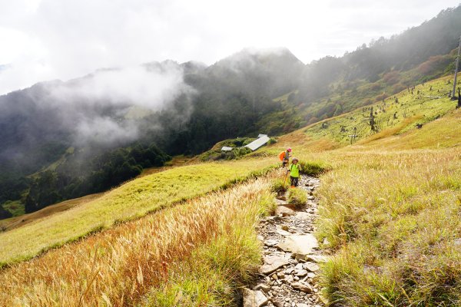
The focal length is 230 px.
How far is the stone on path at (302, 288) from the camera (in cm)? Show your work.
Edges: (290, 284), (312, 290)
True size ≈ 35.3 cm
Apparent size = sqrt((312 - 290)^2 + (290 - 284)^2) = 23 px
Depth = focal length * true size / apparent size = 230 * 35.3 / 23 = 353.0 cm
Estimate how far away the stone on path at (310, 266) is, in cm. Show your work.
Edges: (303, 264), (318, 269)
True size ≈ 28.4 cm
Apparent size = sqrt((318 - 303)^2 + (269 - 264)^2) = 16 px
Depth = focal length * true size / apparent size = 230 * 28.4 / 16 = 408.2 cm
